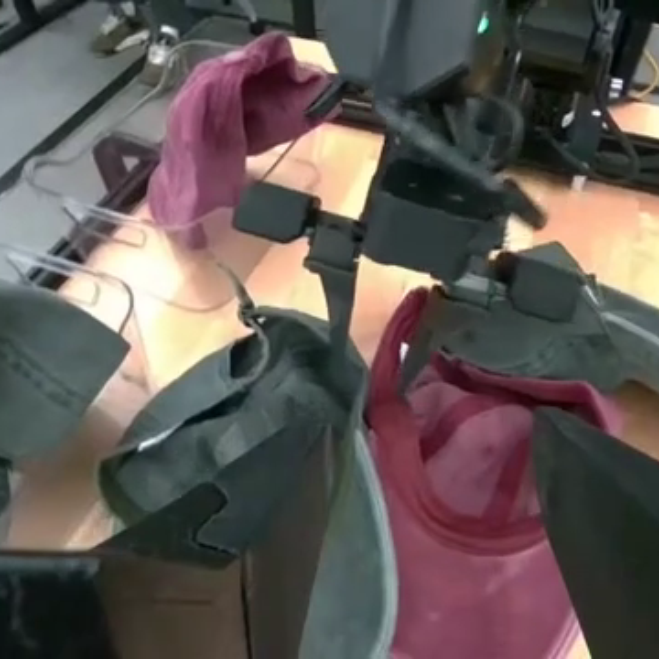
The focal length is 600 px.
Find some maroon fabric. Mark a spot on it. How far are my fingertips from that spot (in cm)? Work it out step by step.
Where the fingertips would meet: at (417, 438), depth ≈ 11.0 cm
Maroon fabric: at (270, 81), depth ≈ 47.3 cm
Ahead = object depth − fingertip depth = 47.3 − 11.0 = 36.3 cm
Right of the fingertips ≈ -8.4 cm
Down from the fingertips ≈ -22.2 cm
Straight-line distance = √(ahead² + right² + down²) = √(36.3² + (-8.4)² + (-22.2)²) = 43.4 cm
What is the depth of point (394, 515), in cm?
39.3
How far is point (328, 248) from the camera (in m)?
0.314
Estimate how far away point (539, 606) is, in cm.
34.2
